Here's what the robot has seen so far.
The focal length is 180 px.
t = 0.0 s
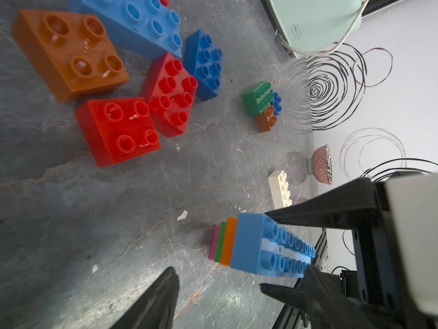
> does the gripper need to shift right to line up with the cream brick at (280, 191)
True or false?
true
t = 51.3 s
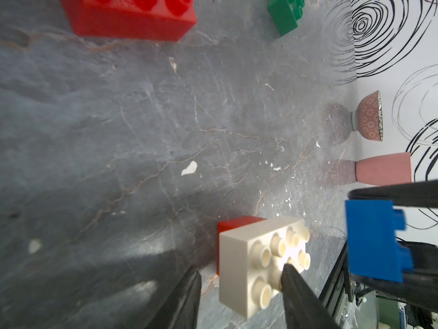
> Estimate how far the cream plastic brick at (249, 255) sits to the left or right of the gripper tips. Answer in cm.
0.5 right
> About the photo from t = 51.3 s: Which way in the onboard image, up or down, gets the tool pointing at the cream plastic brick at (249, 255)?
up
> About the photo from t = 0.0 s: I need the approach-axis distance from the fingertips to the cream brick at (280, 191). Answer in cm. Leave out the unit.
19.2
